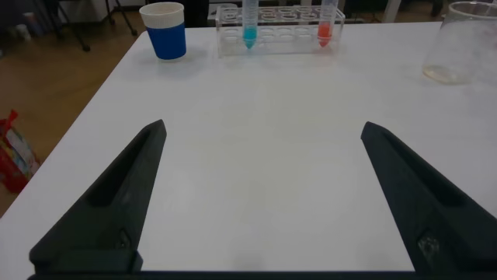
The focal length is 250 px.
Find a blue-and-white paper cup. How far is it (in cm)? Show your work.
Pixel: (163, 16)
Edges: (147, 32), (184, 30)
Apparent size = √((184 - 147)² + (32 - 30)²) = 37 px
True size ≈ 6.4 cm
Distance from the camera = focal length · true size / apparent size = 250 · 6.4 / 37 = 43.2 cm
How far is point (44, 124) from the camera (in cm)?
150.2
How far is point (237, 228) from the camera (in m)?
0.240
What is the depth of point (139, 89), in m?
0.420
